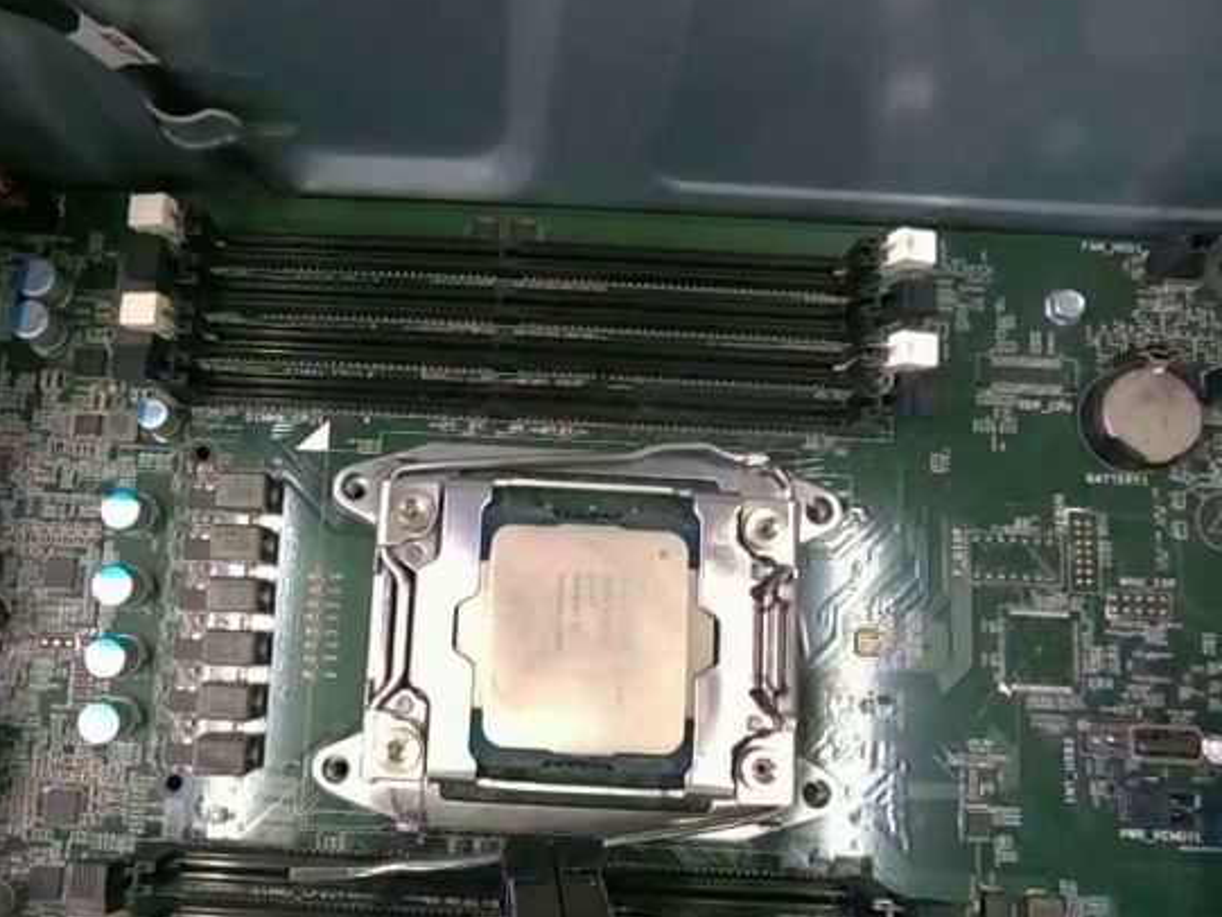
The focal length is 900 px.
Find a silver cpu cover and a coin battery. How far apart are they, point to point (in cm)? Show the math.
Silver cpu cover: at (405, 626), depth ≈ 17.5 cm
Coin battery: at (1148, 409), depth ≈ 17.9 cm
Difference in the image plane ≈ 15.5 cm
Depth difference = 17.9 - 17.5 = 0.4 cm
Straight-line distance = sqrt(difference in the image plane^2 + depth difference^2) = sqrt(15.5^2 + 0.4^2) = 15.5 cm
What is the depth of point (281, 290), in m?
0.19
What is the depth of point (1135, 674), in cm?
17.8
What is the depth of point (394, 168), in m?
0.18
